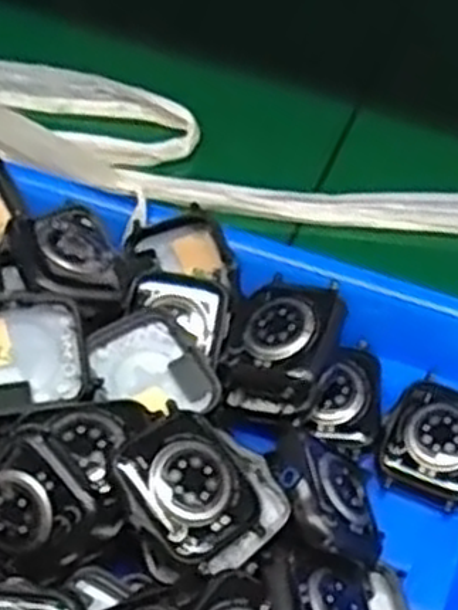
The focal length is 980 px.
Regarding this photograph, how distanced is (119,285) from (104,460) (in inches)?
3.00

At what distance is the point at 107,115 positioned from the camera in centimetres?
44.6

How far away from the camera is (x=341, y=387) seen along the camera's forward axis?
13.47 inches

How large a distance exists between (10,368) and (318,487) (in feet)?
0.359

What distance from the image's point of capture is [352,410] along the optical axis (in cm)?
33.9

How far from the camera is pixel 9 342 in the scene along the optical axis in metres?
0.326

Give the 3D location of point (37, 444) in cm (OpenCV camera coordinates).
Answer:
(-5.5, 4.1, 28.6)

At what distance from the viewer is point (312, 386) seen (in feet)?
1.067

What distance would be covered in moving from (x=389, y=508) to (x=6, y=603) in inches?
5.13

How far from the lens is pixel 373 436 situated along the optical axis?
33.7cm

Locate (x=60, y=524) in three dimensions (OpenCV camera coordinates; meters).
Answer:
(-0.049, 0.064, 0.283)

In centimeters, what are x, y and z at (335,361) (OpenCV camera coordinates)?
(3.8, 2.0, 34.6)

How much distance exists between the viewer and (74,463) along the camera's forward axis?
0.950 feet

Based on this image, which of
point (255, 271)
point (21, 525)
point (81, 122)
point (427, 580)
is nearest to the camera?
point (21, 525)

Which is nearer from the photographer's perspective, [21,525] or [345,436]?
[21,525]

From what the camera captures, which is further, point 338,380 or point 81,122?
point 81,122

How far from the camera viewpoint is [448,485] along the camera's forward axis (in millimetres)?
324

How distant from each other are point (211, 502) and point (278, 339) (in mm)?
68

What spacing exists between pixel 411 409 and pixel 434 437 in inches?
0.54

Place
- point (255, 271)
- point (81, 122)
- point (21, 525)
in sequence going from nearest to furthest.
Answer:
point (21, 525)
point (255, 271)
point (81, 122)

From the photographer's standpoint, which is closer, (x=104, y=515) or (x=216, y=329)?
(x=104, y=515)

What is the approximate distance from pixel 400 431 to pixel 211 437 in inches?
2.89

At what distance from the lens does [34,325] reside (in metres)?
0.326
